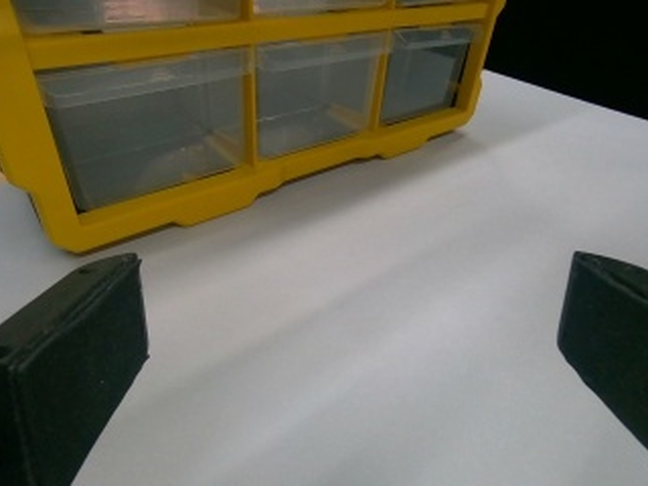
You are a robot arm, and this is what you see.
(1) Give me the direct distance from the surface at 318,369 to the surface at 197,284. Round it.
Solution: About 0.09 m
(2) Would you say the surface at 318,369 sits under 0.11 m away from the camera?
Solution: No
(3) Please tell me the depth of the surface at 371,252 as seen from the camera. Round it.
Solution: About 0.28 m
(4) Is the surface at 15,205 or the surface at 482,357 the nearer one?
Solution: The surface at 482,357
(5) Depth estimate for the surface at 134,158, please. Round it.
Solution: About 0.26 m
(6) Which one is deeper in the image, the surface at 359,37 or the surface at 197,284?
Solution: The surface at 359,37
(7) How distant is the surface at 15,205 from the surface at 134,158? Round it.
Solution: About 0.11 m
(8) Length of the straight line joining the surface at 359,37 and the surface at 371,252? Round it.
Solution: About 0.15 m
